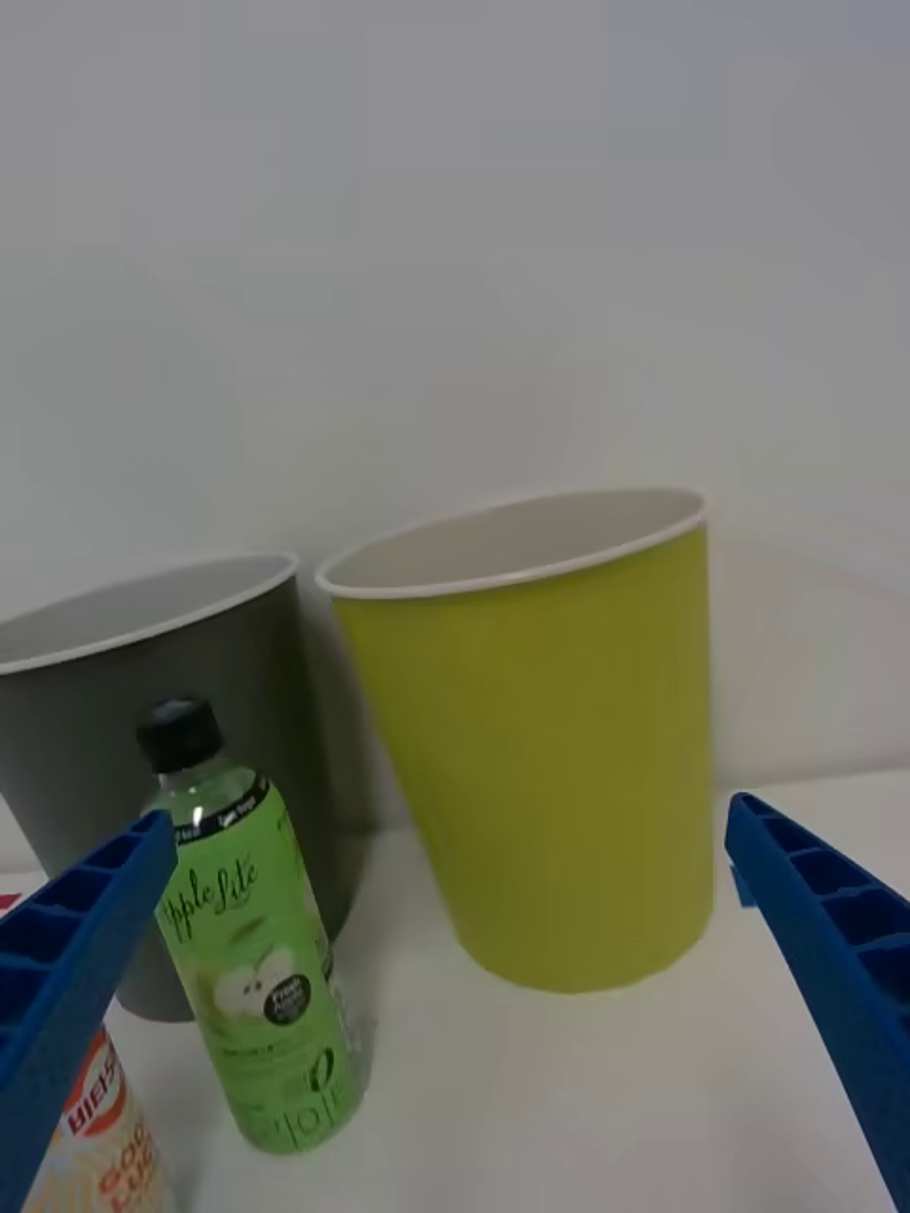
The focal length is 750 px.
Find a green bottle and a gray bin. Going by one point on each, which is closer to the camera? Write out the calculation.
Green bottle: pixel (241, 920), depth: about 29.3 cm
Gray bin: pixel (71, 692), depth: about 33.5 cm
Comparison: 29.3 < 33.5
Answer: green bottle
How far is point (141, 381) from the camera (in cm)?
46.7
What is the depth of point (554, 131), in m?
0.401
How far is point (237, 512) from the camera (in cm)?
49.1
